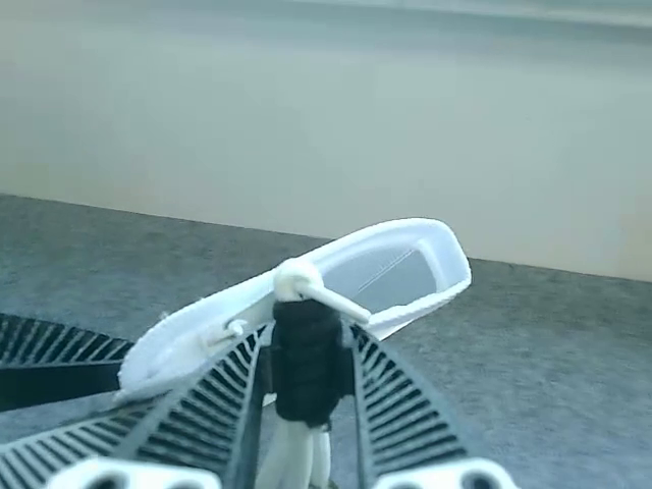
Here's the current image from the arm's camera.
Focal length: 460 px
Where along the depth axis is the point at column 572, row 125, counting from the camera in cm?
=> 46.9 centimetres
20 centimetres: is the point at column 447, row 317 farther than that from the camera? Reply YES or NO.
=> YES
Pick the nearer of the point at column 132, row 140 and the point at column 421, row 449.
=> the point at column 421, row 449
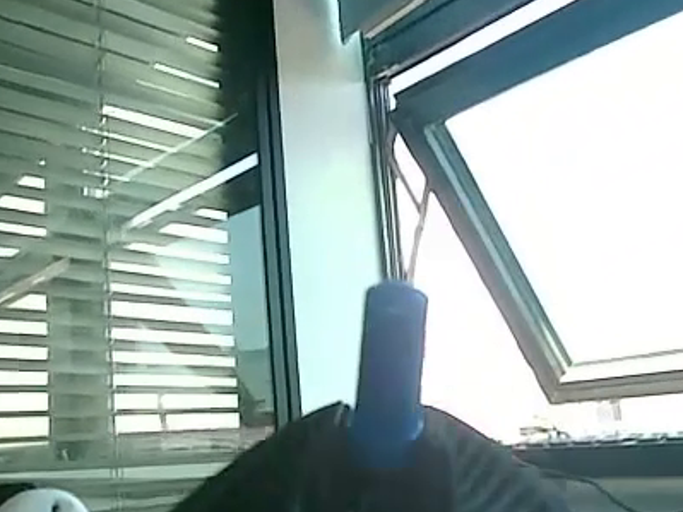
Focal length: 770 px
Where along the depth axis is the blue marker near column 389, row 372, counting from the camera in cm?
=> 12.0 centimetres
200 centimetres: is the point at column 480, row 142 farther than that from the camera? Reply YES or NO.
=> NO
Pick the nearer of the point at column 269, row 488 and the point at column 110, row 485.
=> the point at column 269, row 488
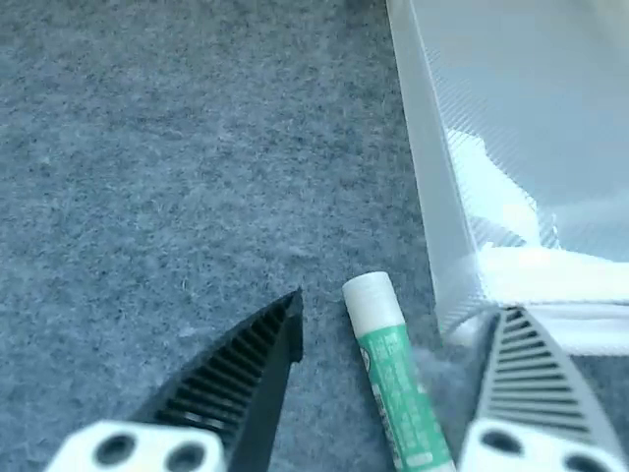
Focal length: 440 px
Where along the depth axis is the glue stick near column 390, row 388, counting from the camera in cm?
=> 16.5 centimetres
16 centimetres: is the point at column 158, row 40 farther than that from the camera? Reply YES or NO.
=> YES
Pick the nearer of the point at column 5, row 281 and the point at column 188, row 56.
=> the point at column 5, row 281
